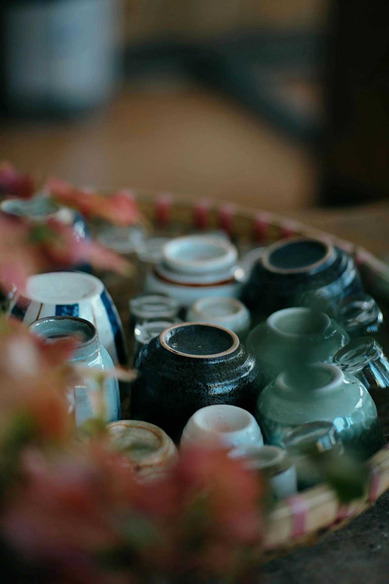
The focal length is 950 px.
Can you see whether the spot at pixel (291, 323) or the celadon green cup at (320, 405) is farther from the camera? The spot at pixel (291, 323).
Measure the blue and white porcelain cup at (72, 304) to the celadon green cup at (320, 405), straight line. 19.6 centimeters.
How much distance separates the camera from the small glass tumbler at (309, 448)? 57.8 centimeters.
